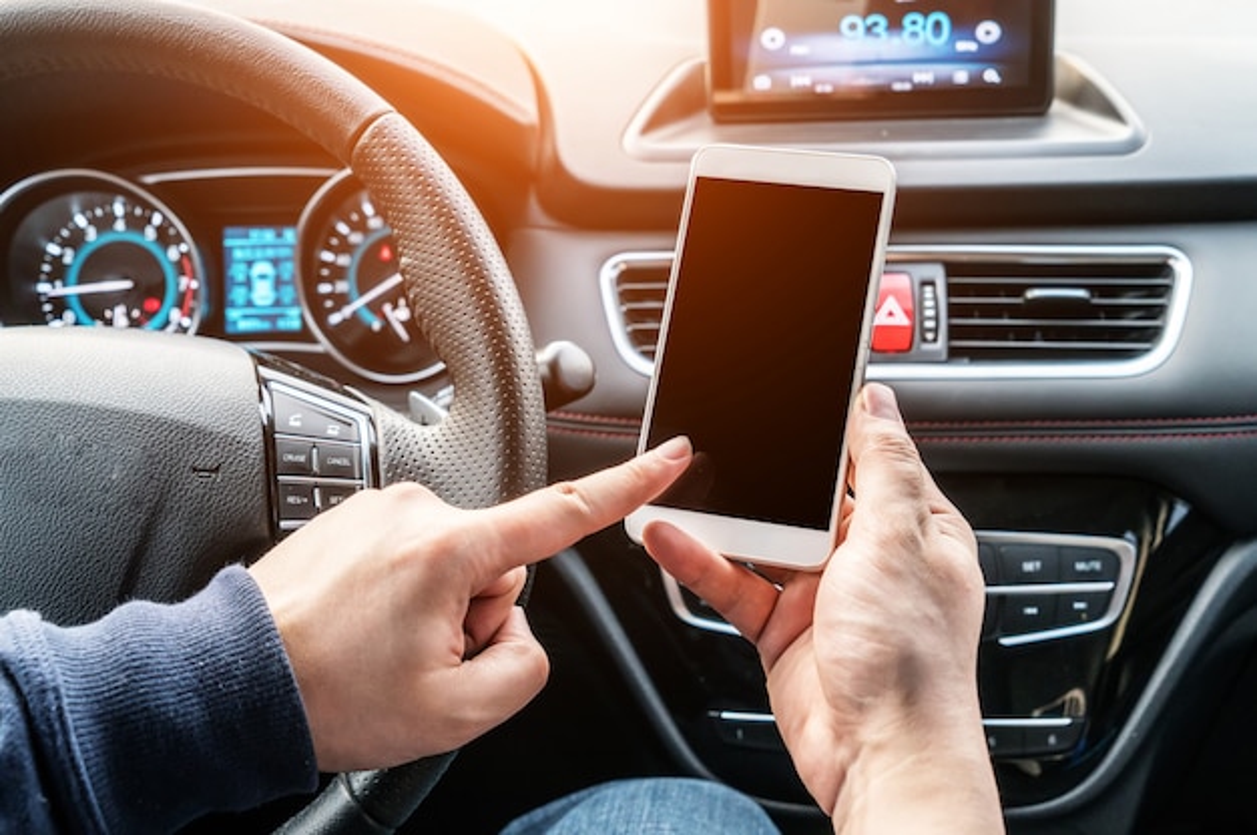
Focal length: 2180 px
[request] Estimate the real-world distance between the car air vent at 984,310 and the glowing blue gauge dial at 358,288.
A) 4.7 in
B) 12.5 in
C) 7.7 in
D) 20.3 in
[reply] B
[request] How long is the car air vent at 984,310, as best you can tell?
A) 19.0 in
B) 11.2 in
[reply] B
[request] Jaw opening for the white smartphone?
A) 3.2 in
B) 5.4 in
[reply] A
